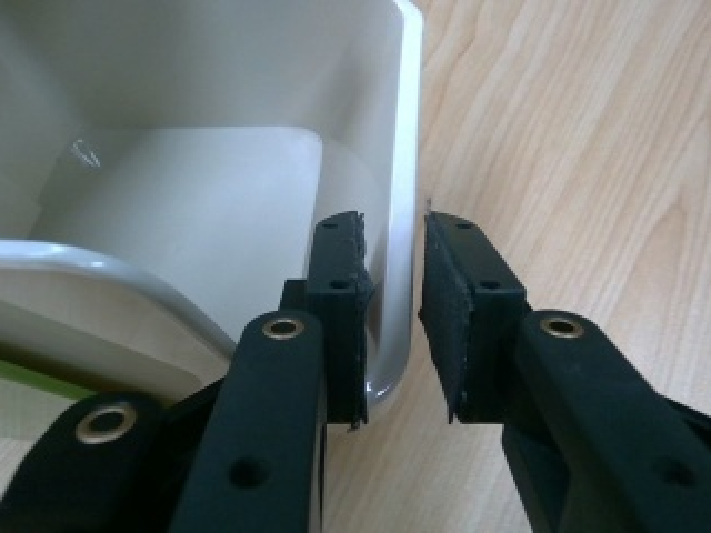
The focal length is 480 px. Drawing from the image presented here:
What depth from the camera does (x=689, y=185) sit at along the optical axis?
0.605 ft

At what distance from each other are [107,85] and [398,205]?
0.170 m

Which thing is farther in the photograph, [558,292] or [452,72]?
[452,72]

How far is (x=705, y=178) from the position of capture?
0.608 ft

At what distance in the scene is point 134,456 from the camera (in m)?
0.056

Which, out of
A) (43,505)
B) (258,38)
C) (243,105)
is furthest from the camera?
(243,105)

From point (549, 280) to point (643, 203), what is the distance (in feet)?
0.171

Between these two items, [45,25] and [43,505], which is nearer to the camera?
[43,505]

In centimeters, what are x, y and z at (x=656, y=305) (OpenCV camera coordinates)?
(10.2, 1.3, 16.2)

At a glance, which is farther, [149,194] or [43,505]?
[149,194]

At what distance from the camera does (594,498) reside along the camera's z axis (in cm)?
5.4

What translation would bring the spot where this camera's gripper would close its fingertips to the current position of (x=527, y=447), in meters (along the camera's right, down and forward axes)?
(0.017, 0.027, -0.034)

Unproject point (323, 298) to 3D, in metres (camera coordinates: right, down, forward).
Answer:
(-0.005, 0.005, 0.080)

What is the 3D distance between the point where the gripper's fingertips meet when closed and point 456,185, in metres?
0.094

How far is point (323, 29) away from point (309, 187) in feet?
0.197

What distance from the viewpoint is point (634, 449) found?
0.053 m

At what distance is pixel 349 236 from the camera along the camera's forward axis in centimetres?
10.0

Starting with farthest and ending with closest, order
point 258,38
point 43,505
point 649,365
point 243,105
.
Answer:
1. point 243,105
2. point 258,38
3. point 649,365
4. point 43,505

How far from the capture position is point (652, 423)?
5.7 centimetres

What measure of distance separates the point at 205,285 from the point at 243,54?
0.093m

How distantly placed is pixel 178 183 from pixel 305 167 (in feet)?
0.181

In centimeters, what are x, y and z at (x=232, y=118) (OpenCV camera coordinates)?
(-5.6, -6.7, 21.8)

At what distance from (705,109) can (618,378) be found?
0.647ft

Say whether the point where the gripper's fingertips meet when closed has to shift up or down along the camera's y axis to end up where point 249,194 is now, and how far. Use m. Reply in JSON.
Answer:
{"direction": "up", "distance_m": 0.032}

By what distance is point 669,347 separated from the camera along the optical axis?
15.4cm

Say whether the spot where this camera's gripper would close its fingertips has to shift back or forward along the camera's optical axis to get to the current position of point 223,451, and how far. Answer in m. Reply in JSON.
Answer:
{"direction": "back", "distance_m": 0.057}

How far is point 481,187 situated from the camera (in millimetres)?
192
